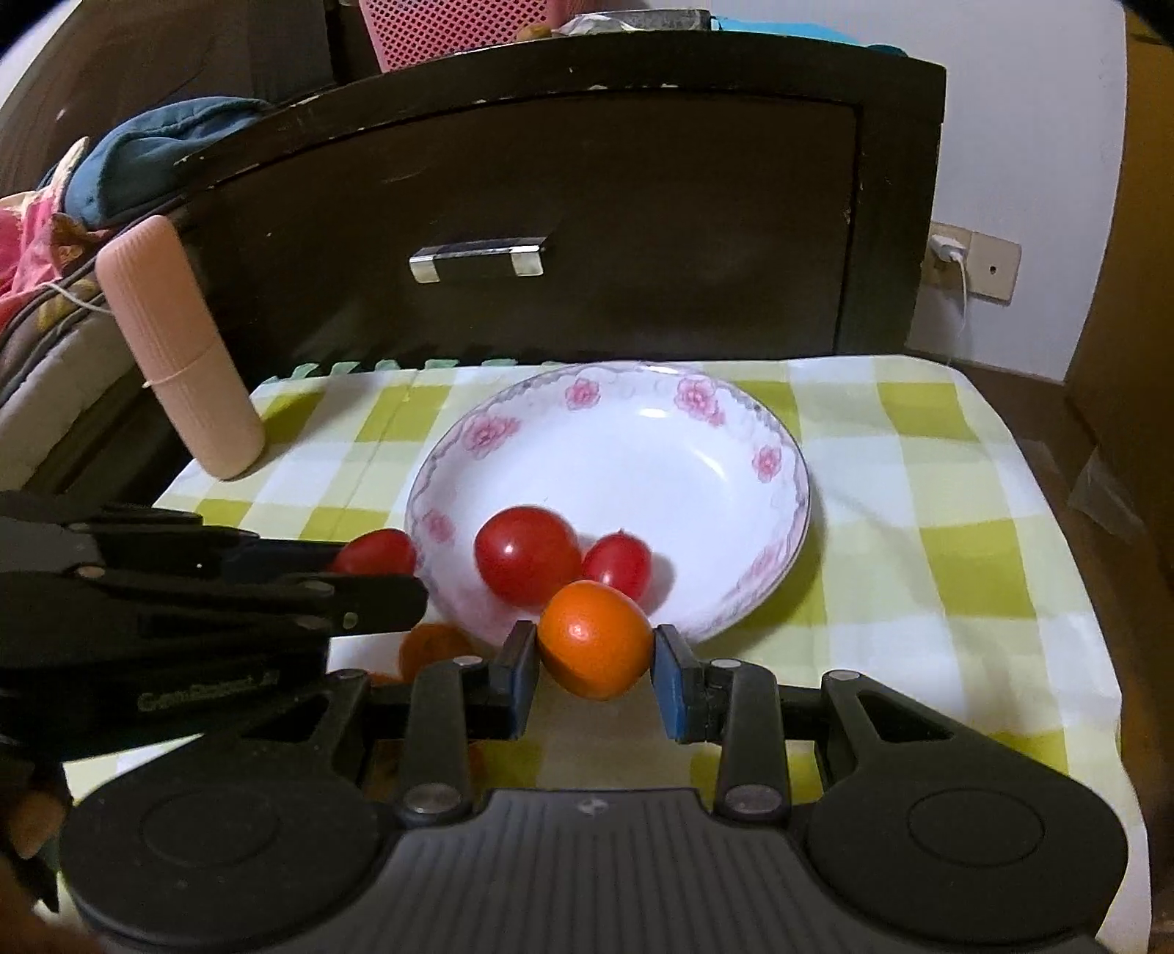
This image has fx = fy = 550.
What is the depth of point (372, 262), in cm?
34.0
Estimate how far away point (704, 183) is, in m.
0.263
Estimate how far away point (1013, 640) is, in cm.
18.7
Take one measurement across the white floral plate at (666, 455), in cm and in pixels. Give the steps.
Real size ~ 18.1 cm
Opposite edges: (407, 505), (809, 499)
Apparent size = sqrt((809 - 407)**2 + (505 - 499)**2) = 402 px
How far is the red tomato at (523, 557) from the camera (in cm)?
22.3
